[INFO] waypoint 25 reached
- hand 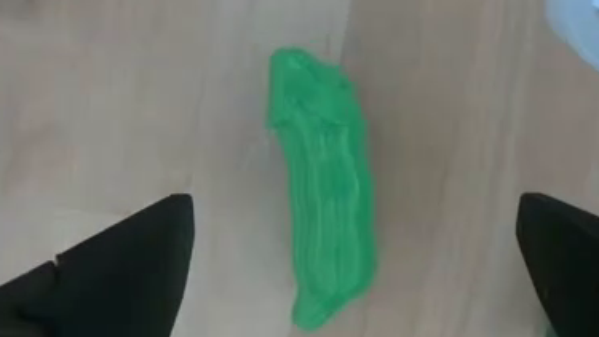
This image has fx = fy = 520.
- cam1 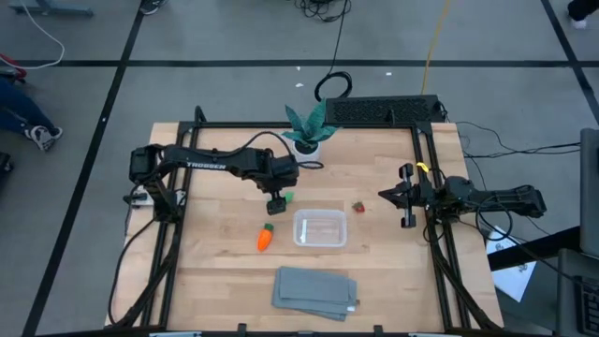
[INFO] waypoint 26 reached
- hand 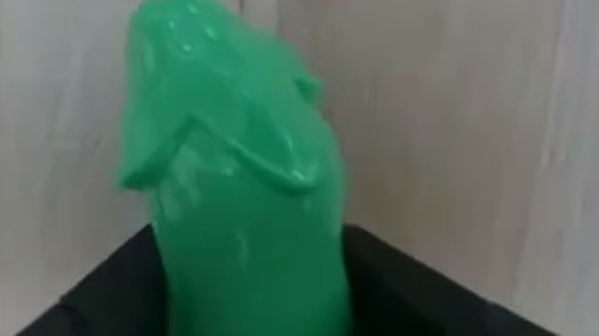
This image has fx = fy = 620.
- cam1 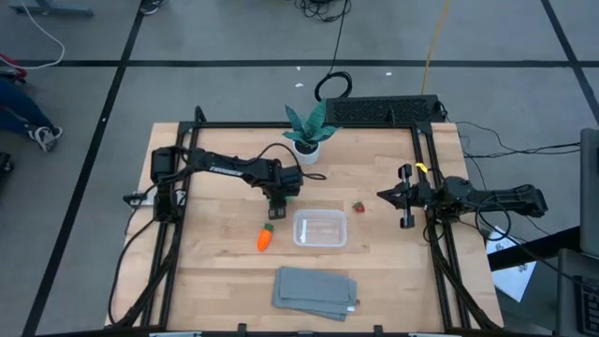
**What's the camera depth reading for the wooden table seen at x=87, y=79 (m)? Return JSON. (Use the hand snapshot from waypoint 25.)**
{"result_m": 0.188}

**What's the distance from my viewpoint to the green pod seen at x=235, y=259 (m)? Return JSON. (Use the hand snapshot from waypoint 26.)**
{"result_m": 0.084}

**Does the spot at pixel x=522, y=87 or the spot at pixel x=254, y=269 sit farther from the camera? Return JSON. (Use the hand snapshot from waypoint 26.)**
{"result": "spot at pixel x=522, y=87"}

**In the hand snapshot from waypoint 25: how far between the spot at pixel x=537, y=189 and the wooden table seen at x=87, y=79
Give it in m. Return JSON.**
{"result_m": 0.171}

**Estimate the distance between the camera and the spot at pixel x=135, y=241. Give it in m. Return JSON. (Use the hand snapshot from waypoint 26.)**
{"result_m": 0.095}

